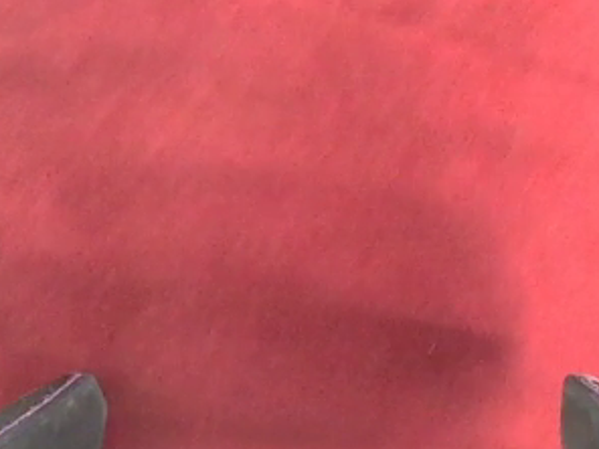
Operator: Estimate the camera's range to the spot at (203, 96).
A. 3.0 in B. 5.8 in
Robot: B
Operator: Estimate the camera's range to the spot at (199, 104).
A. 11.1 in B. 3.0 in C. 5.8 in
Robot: C
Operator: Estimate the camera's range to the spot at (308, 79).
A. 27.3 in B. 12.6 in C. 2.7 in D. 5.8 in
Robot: D
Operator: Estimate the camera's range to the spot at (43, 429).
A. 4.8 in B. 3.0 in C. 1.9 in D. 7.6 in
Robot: A
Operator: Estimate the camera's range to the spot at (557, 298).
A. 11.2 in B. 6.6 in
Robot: B
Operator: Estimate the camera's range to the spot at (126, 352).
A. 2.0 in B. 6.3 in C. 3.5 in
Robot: B
